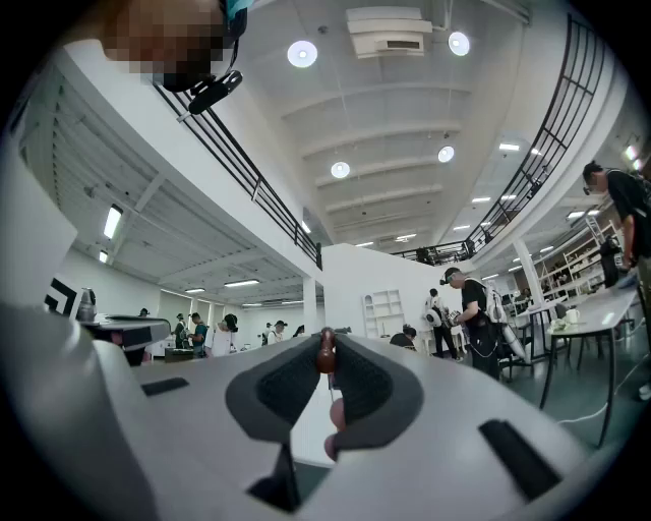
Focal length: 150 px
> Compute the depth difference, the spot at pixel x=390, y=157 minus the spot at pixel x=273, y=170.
approximately 1.59 m
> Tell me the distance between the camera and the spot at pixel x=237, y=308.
approximately 7.18 m
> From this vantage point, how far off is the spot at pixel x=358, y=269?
approximately 4.68 m
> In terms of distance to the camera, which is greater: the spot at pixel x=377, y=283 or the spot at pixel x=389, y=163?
the spot at pixel x=389, y=163
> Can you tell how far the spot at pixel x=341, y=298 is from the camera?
approximately 4.47 m
